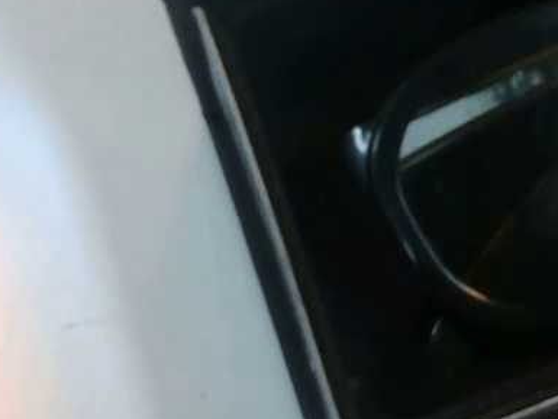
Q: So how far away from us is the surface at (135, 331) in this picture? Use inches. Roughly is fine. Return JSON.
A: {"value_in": 6}
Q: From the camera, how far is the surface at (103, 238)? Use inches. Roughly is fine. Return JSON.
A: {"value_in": 6}
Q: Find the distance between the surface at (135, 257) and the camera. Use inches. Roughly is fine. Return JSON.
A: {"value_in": 6}
